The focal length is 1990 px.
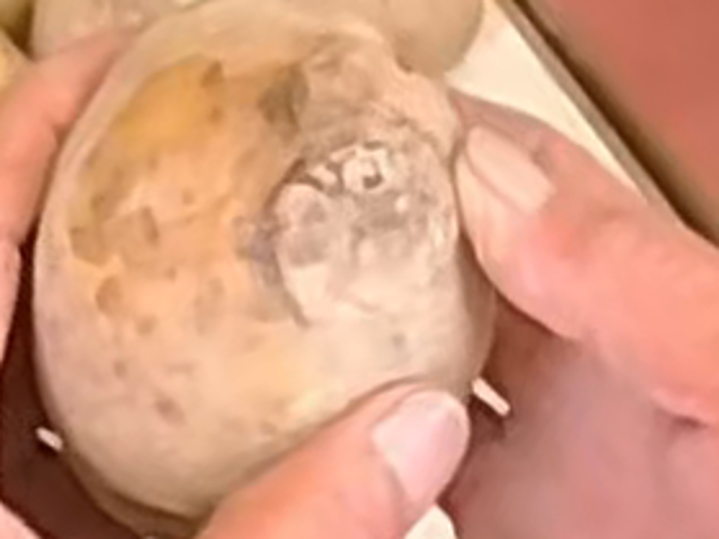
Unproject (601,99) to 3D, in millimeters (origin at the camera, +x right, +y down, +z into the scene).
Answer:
(72, -51, 592)

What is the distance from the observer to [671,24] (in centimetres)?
59.2

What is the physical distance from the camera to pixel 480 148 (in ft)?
1.031

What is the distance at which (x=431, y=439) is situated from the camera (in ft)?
1.008

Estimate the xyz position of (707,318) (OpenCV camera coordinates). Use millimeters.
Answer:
(52, 7, 297)

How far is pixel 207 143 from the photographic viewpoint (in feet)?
0.983

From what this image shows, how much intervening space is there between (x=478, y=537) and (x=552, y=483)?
17 millimetres

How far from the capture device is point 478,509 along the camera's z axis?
35.3 centimetres

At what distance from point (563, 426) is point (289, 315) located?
0.070 m

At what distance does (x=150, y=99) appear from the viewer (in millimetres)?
308

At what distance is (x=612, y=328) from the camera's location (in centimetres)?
30.3

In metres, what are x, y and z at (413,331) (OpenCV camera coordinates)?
(0.008, 0.009, 0.307)

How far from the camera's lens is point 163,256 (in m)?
0.300

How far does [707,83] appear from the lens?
0.580 meters

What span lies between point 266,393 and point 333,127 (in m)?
0.041
